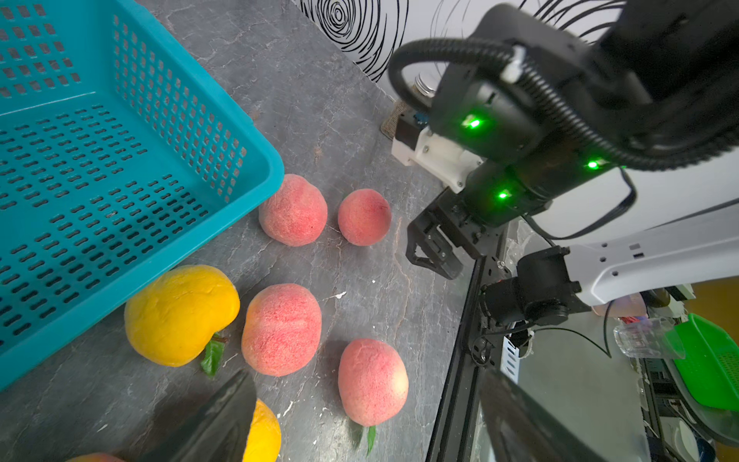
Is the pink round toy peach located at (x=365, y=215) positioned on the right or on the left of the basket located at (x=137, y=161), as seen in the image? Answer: Right.
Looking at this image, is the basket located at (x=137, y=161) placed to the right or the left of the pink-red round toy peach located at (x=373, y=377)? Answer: Left.
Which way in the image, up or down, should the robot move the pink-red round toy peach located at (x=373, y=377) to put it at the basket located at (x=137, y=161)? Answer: Up.
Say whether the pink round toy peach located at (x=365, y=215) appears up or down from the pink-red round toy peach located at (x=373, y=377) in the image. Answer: Up.
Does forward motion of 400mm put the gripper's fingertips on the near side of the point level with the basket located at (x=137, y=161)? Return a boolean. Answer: False
